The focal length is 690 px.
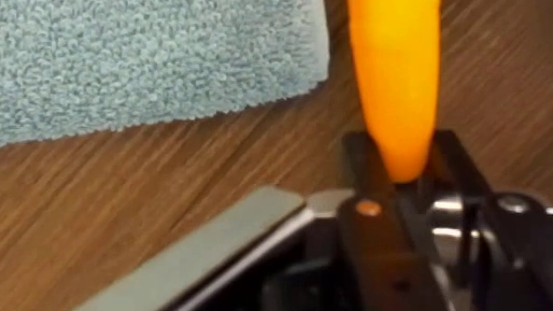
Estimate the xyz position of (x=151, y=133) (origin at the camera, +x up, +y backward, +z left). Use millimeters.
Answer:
(8, -224, 41)

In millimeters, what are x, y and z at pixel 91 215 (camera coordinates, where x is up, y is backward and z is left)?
(-19, -228, 61)

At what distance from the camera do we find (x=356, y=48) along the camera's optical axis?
0.16m

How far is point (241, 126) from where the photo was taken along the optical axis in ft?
0.73

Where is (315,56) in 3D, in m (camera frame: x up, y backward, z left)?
(0.029, -0.199, -0.011)

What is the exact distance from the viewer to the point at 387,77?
16.0 centimetres

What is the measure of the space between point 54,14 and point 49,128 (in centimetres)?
3.4

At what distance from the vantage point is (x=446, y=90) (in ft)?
0.73

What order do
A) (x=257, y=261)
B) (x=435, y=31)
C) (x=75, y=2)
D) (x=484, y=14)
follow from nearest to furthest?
(x=257, y=261)
(x=435, y=31)
(x=75, y=2)
(x=484, y=14)

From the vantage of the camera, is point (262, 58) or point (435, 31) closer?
point (435, 31)

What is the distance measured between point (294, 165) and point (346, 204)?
98 millimetres

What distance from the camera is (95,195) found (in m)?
0.23

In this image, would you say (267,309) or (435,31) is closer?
(267,309)

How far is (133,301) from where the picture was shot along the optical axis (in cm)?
10.1

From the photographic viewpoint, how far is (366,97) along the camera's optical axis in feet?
0.54

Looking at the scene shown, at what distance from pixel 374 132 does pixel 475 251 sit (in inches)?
1.76

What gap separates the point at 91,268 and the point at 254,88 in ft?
0.28

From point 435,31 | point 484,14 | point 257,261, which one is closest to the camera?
point 257,261

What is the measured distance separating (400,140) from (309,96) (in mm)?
63

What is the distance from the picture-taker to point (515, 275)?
0.11 meters

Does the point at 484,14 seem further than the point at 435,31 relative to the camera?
Yes

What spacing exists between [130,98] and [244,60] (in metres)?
0.04

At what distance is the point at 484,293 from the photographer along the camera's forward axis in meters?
0.13
